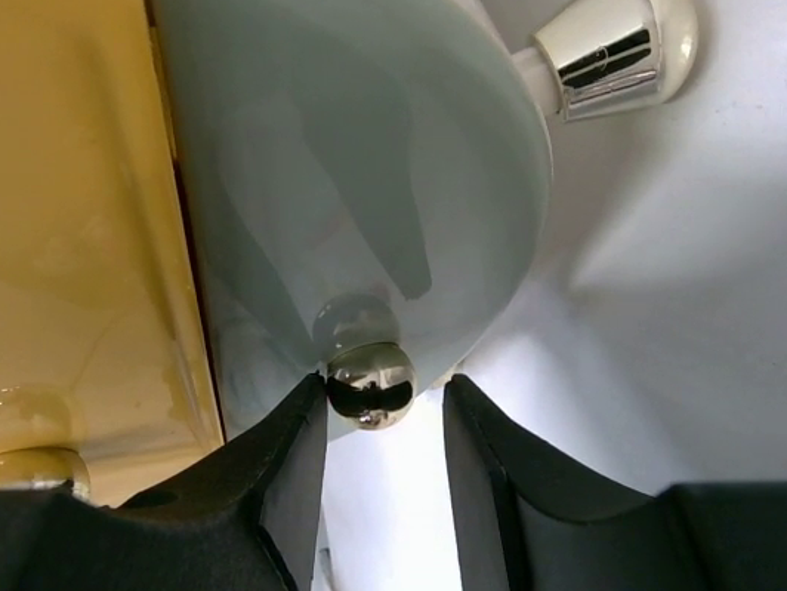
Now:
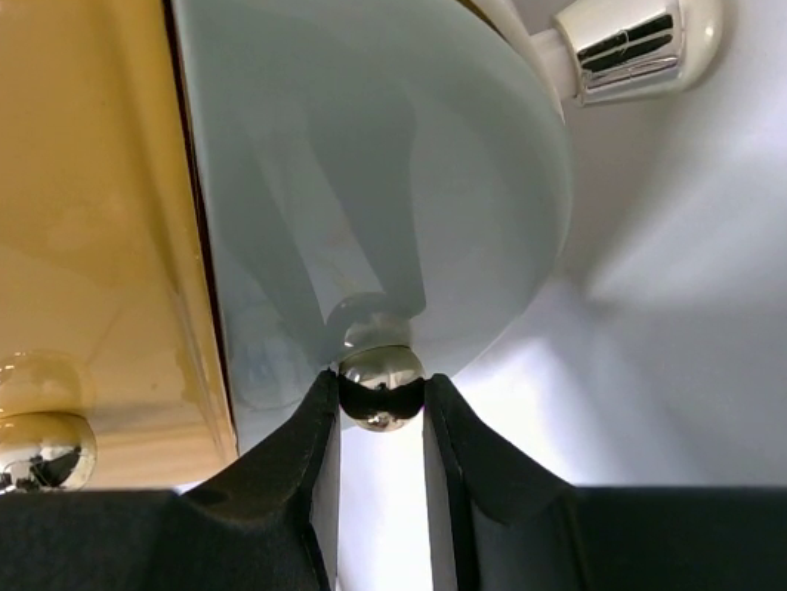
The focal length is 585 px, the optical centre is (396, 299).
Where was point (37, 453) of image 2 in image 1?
hidden
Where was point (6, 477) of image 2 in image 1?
hidden
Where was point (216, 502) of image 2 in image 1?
on the gripper
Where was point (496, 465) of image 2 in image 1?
on the gripper
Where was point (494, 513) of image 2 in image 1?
on the gripper
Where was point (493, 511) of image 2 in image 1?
on the gripper
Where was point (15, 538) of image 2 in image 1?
on the gripper
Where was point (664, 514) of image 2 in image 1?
on the gripper
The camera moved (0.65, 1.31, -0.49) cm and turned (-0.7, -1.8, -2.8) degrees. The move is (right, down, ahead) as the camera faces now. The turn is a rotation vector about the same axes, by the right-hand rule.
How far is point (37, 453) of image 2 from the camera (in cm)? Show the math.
Match in image 1: hidden, so can't triangulate
Depth ≈ 11.8 cm
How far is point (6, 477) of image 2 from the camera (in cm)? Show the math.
Match in image 1: hidden, so can't triangulate
Depth ≈ 11.6 cm
